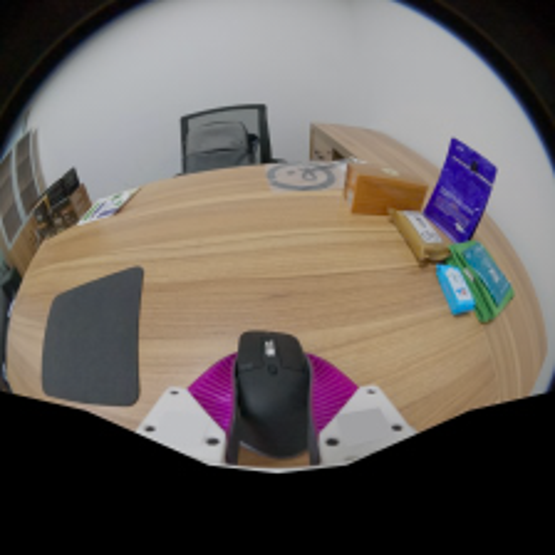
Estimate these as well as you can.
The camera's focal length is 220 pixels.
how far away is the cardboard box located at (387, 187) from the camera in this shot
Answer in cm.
In this image, the depth of the cardboard box located at (387, 187) is roughly 31.7 centimeters.
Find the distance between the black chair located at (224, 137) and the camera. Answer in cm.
The black chair located at (224, 137) sits 76.5 centimeters from the camera.
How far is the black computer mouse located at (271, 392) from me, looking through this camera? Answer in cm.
In this image, the depth of the black computer mouse located at (271, 392) is roughly 11.1 centimeters.
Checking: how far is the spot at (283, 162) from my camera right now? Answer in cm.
Measured from the camera, the spot at (283, 162) is 90.9 centimeters away.
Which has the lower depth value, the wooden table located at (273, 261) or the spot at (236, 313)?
Of the wooden table located at (273, 261) and the spot at (236, 313), the camera is closer to the spot at (236, 313).
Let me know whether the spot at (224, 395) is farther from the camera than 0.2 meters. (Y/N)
N
